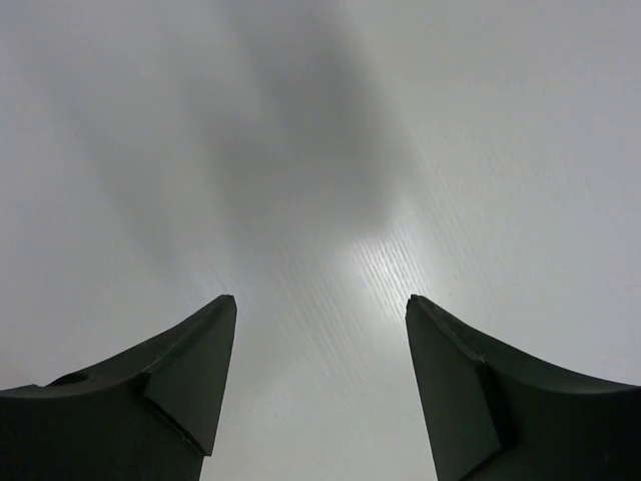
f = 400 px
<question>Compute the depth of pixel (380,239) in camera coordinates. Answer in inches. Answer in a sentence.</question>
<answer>The distance between the lens and pixel (380,239) is 11.1 inches.</answer>
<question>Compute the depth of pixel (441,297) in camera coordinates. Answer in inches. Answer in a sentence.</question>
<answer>The distance between the lens and pixel (441,297) is 11.4 inches.</answer>
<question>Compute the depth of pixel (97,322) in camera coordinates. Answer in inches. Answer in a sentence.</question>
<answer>The distance between the lens and pixel (97,322) is 11.8 inches.</answer>
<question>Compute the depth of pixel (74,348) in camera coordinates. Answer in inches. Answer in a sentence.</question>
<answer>The distance between the lens and pixel (74,348) is 12.0 inches.</answer>
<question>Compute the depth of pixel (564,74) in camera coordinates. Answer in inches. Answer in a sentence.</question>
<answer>The distance between the lens and pixel (564,74) is 10.0 inches.</answer>
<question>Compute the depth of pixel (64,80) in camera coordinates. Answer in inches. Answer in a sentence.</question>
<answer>The distance between the lens and pixel (64,80) is 10.1 inches.</answer>
